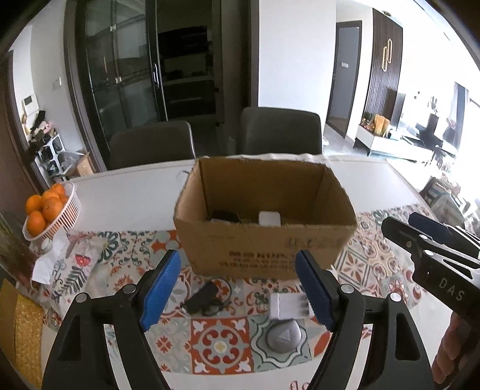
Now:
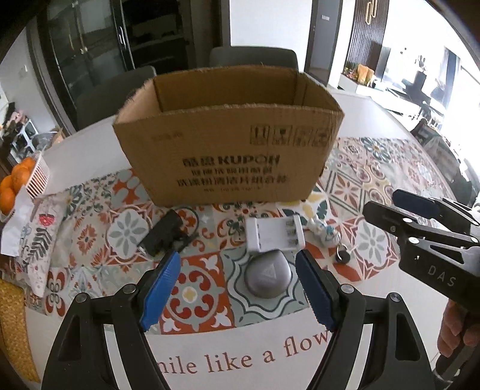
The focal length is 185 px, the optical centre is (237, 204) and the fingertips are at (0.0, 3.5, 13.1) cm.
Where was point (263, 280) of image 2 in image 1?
[279, 341]
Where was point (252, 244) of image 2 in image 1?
[274, 313]
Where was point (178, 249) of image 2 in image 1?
[213, 312]
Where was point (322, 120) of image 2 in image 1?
[340, 233]
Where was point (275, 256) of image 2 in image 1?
[290, 323]
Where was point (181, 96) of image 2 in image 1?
[222, 180]
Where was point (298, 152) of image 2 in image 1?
[319, 252]
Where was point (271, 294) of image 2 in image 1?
[284, 350]
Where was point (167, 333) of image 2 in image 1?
[197, 373]
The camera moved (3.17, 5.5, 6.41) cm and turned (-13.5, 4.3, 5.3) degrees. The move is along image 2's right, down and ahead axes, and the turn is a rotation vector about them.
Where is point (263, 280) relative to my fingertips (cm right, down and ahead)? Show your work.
Match in image 1: (279, 341)
Lens distortion: too large to triangulate
Depth by eye ~ 18.7 cm
Right of the camera ~ 2.8 cm
Down from the camera ~ 8.3 cm
From the fingertips = (right, down, depth) - fingertips = (2.8, 8.3, 18.7) - (0.0, 3.5, 13.1) = (2.8, 4.8, 5.6) cm
Is that point where the fingertips would close? no
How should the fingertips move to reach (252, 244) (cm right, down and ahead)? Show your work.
Match in image 1: (274, 313)
Lens distortion: too large to triangulate
Depth by eye ~ 22.0 cm
Right of the camera = (x - centre x) * depth / focal length = (252 - 237) * 22.0 / 185 = 1.8 cm
Down from the camera = (y - centre y) * depth / focal length = (244 - 204) * 22.0 / 185 = 4.8 cm
From the fingertips = (right, down, depth) - fingertips = (1.8, 4.8, 22.0) - (0.0, 3.5, 13.1) = (1.8, 1.3, 8.9) cm
Is that point where the fingertips would close? no
